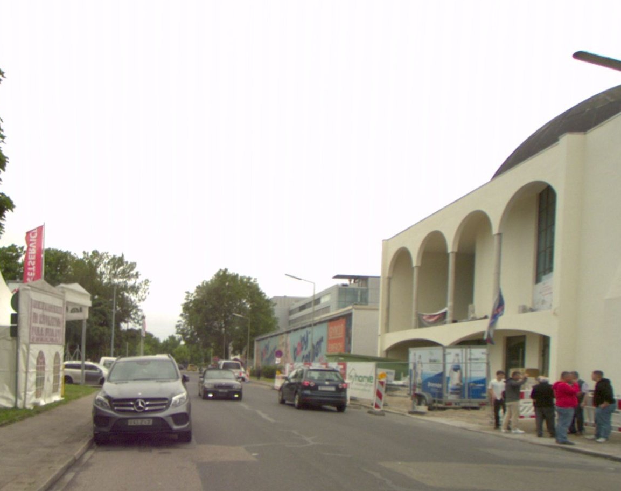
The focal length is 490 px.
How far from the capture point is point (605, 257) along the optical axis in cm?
2409

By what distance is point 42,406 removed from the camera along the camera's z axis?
12.6 m

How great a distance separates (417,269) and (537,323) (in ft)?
39.8

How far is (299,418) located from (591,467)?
6880mm

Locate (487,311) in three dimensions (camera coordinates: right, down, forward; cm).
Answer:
(971, 414, 3274)

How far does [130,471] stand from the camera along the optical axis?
666cm

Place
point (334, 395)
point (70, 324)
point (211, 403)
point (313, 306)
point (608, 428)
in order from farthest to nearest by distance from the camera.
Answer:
1. point (313, 306)
2. point (70, 324)
3. point (211, 403)
4. point (334, 395)
5. point (608, 428)

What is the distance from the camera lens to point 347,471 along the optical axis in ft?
24.6

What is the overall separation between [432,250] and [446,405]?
23.6 meters

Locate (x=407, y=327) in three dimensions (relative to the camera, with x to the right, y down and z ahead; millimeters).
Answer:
(7012, 6463, 41383)

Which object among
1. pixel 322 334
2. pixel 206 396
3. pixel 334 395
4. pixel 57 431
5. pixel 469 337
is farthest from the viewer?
pixel 322 334

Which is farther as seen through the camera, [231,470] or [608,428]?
[608,428]

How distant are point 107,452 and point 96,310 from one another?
59.8m

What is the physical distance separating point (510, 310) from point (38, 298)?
2540cm

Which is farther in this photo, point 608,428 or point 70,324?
point 70,324

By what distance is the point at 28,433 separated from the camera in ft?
29.4

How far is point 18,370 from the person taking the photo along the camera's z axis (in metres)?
11.5

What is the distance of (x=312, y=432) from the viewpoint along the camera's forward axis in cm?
1155

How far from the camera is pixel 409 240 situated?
39.3m

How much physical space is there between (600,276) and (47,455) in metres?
23.0

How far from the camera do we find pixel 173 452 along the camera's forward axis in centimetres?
837

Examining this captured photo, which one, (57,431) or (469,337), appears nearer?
(57,431)

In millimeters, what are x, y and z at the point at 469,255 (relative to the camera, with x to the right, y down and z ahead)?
(11371, 1211, 43856)
